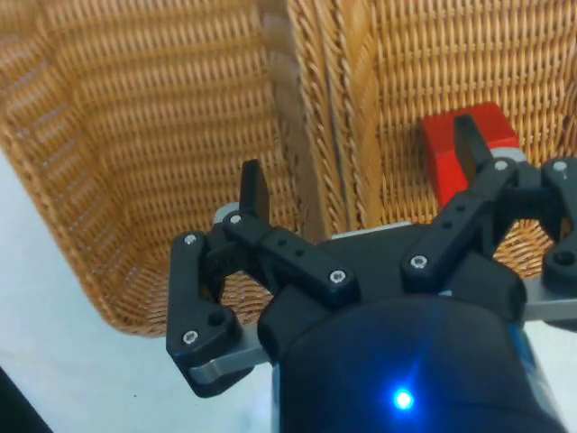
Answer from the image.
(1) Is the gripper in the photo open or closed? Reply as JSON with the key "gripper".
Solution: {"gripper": "open"}
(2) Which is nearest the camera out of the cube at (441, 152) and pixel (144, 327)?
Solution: The cube at (441, 152).
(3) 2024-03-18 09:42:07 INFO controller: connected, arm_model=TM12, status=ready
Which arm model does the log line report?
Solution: TM12
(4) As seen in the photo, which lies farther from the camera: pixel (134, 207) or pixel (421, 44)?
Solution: Pixel (134, 207).
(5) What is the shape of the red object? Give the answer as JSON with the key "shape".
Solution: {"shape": "cube"}
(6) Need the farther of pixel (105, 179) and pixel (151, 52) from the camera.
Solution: Pixel (105, 179).
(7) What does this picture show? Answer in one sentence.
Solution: A black robot gripper with a glowing blue light is held over two woven wicker baskets side by side, with a red block in the right-hand one.
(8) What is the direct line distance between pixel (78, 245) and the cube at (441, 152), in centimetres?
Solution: Roughly 25.5 cm.
